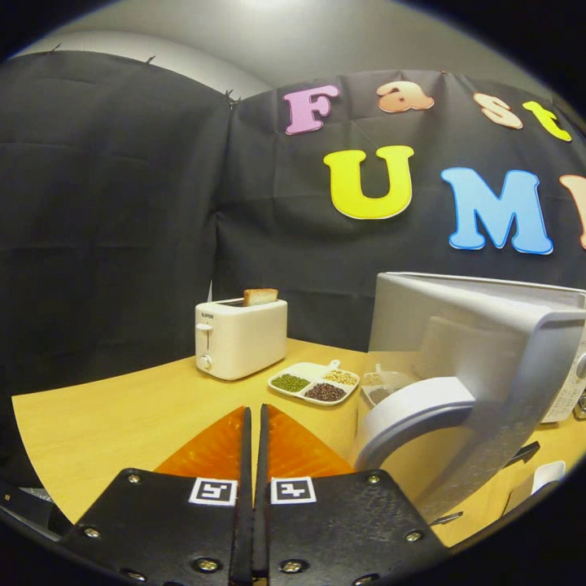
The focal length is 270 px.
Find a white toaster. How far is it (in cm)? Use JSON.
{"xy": [240, 336], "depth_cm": 51.9}
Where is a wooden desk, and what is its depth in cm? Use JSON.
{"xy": [114, 423], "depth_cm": 35.1}
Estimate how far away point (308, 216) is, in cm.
86.9
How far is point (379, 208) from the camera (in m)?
0.739
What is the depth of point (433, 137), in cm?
58.4
